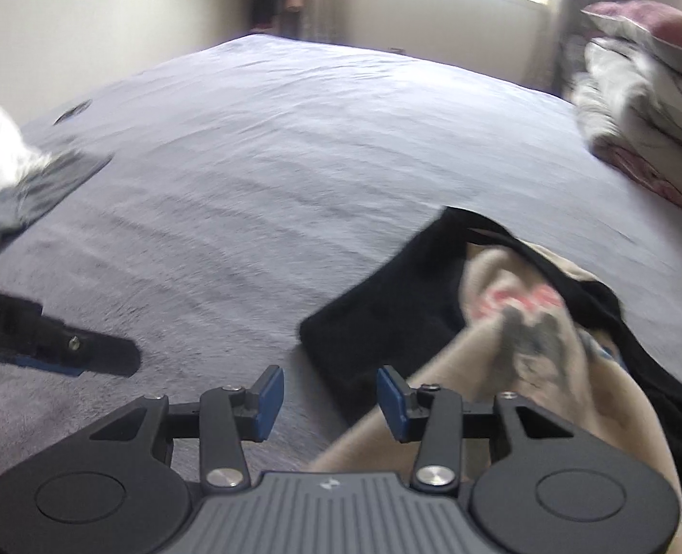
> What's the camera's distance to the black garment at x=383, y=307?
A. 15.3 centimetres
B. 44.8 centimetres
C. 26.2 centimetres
C.
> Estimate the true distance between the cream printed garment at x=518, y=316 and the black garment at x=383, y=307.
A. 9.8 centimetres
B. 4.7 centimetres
A.
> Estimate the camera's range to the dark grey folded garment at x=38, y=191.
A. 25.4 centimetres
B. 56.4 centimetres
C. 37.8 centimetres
C.
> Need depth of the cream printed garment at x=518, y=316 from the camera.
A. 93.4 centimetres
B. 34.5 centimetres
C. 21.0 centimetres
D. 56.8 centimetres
C.
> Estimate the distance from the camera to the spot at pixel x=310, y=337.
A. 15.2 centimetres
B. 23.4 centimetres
B.
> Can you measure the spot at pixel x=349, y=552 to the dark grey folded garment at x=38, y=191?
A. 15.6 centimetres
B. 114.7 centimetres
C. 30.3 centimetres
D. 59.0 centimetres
D.
